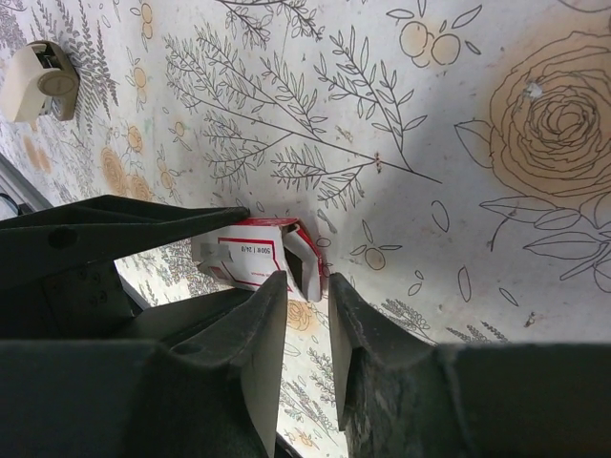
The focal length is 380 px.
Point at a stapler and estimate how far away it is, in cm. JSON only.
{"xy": [41, 80], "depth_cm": 25.1}
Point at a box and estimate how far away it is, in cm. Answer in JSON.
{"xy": [241, 253], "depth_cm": 17.3}
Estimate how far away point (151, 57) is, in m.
0.20
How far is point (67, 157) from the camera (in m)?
0.34
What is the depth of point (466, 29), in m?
0.10
